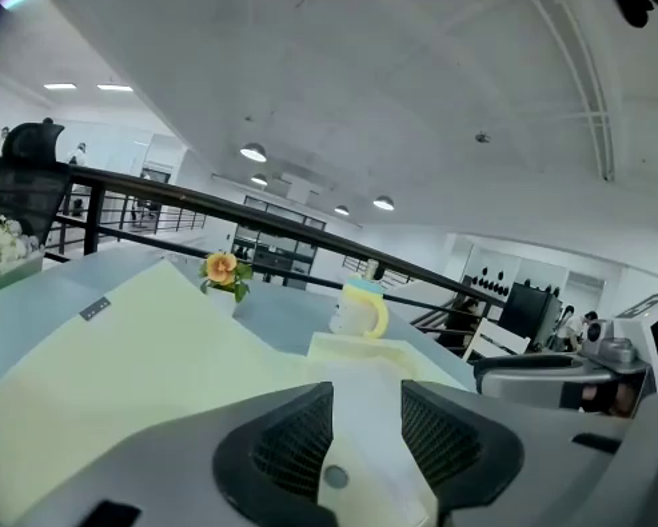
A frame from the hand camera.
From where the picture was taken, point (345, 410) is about 0.8 ft away.
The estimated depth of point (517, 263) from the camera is 12.2 ft.
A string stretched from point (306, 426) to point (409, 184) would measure 18.3 ft.
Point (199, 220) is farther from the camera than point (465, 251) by 4.2 ft.
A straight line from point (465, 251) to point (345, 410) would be 19.0 ft long.
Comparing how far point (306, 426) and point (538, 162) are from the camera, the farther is point (538, 162).
